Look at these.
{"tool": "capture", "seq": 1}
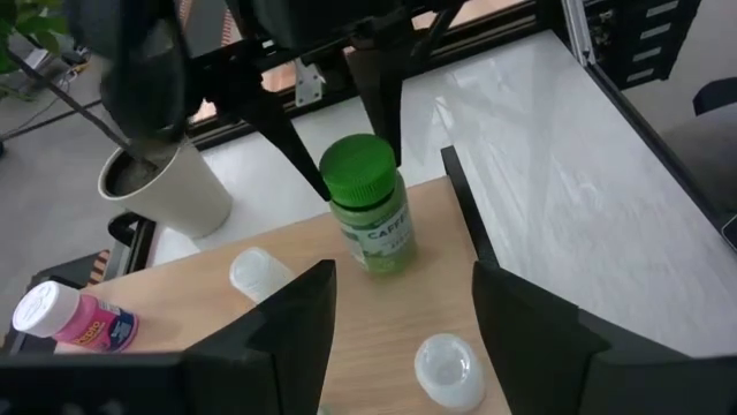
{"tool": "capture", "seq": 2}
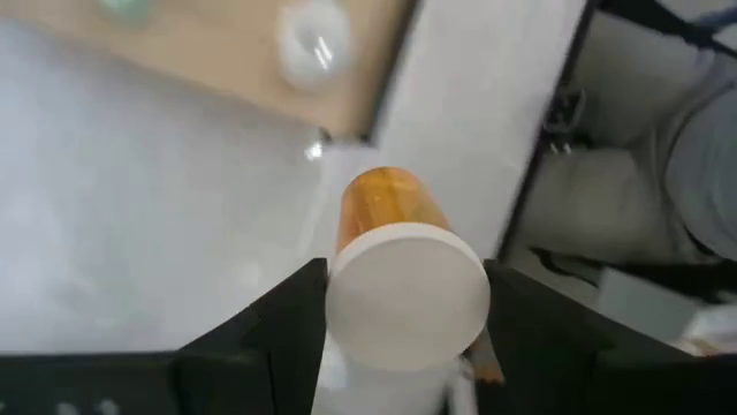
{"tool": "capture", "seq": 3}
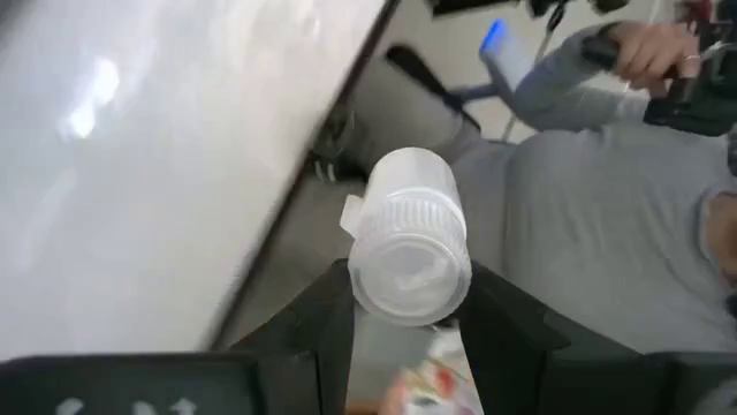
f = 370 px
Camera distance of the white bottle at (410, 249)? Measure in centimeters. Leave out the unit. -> 9.4
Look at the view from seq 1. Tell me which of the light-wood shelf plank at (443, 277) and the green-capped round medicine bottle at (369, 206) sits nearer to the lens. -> green-capped round medicine bottle
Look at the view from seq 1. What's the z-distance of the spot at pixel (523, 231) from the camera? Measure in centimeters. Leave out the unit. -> 44.2
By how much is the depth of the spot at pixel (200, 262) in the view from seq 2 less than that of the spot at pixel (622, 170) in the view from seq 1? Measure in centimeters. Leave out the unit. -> 7.5
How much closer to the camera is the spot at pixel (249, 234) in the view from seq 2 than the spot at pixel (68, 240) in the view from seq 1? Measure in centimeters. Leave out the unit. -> 168.8
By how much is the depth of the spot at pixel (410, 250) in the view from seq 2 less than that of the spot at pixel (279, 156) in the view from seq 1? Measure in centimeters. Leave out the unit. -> 52.6
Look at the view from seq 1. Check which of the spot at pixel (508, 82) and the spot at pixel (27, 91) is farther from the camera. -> spot at pixel (27, 91)
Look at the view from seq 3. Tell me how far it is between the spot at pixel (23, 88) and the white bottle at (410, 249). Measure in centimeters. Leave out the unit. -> 29.8
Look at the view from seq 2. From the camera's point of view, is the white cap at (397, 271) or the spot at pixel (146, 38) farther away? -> spot at pixel (146, 38)
